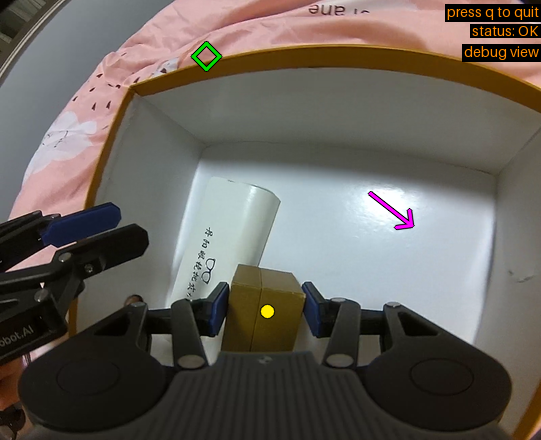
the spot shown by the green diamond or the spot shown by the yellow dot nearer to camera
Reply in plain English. The spot shown by the yellow dot, by the look of it.
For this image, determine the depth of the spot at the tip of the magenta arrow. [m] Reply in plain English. 0.174 m.
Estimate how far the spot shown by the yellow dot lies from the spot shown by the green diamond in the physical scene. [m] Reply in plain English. About 0.323 m.
